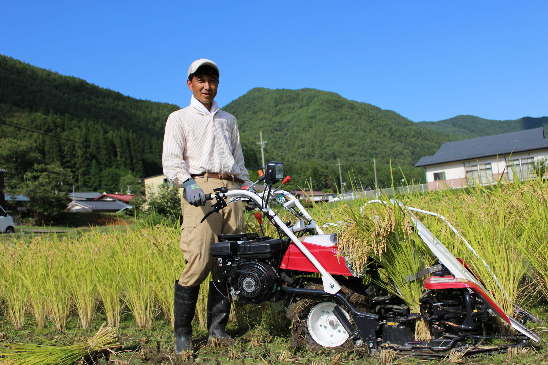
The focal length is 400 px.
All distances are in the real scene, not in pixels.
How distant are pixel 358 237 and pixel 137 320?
2.43m

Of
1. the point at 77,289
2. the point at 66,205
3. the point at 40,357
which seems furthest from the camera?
the point at 66,205

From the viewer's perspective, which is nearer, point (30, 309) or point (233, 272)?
point (233, 272)

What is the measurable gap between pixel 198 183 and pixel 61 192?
120 feet

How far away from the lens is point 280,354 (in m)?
2.69

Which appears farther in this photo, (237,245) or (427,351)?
(237,245)

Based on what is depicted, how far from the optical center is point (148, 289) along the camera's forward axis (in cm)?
369

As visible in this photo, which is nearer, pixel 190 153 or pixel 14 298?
pixel 190 153

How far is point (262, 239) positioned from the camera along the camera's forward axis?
9.07ft

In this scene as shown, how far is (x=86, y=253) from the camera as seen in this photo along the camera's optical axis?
13.9ft

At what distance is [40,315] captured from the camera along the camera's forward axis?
3928 mm

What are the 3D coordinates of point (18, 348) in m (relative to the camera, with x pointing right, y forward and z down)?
(-1.69, 2.63, 1.10)

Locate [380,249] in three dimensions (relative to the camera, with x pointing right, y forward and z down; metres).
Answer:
(0.62, 2.30, 0.39)

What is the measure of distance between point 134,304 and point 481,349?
114 inches

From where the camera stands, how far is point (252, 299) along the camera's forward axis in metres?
2.60

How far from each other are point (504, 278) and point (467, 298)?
0.51 metres

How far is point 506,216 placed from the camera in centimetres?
295

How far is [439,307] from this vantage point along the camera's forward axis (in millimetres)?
2217

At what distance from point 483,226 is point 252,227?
7.05 feet

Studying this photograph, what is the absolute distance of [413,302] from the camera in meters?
2.43

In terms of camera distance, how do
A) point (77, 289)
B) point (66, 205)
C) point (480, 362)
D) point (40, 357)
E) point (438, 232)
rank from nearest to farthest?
point (480, 362), point (40, 357), point (438, 232), point (77, 289), point (66, 205)

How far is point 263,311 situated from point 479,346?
6.15 feet

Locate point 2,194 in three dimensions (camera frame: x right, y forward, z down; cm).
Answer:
(-2517, 3684, 111)
